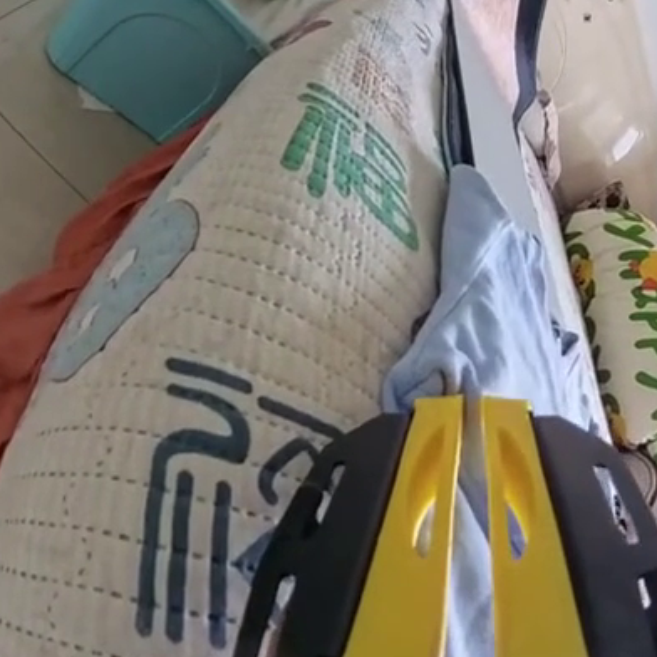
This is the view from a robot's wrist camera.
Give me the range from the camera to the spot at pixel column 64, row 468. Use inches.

5.2 in

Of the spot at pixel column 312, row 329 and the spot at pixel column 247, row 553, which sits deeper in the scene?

the spot at pixel column 312, row 329

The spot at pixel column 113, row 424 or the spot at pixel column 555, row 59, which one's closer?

the spot at pixel column 113, row 424

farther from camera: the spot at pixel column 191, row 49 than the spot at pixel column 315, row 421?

yes

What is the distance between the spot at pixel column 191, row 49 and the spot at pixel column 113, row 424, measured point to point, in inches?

27.7 in

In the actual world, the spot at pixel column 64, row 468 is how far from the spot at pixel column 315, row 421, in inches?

3.3 in

